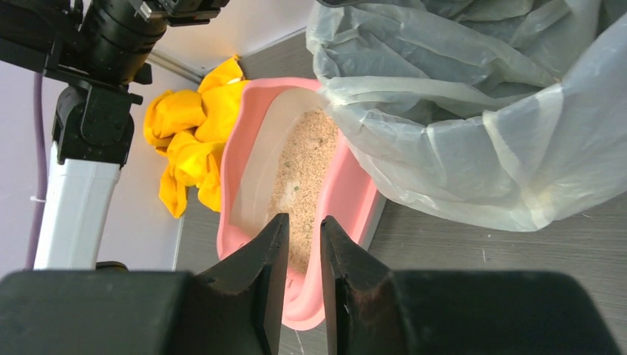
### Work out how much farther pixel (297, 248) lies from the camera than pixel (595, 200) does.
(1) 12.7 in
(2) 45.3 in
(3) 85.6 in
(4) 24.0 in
1

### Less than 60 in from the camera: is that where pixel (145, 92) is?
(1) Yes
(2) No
1

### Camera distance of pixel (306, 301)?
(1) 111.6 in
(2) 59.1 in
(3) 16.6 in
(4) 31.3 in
3

